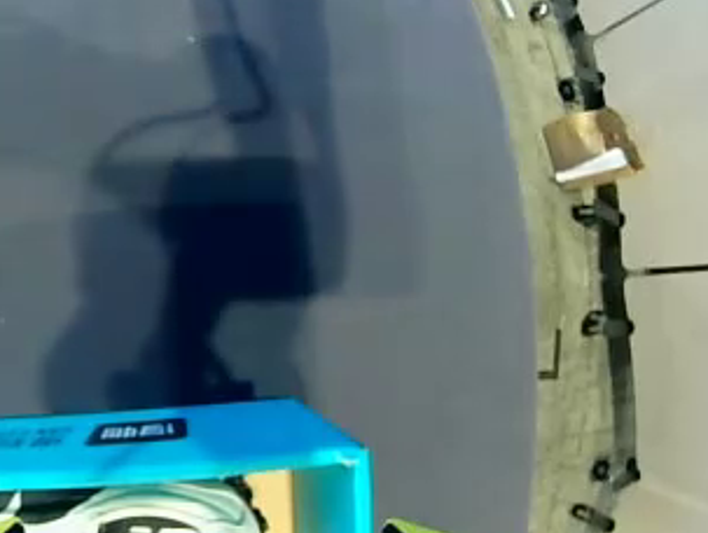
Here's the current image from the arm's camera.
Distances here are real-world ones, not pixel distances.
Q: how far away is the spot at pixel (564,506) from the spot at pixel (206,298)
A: 1.558 m
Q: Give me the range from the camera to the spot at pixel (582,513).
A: 1.442 m
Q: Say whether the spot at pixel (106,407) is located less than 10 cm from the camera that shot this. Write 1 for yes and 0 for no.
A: 0
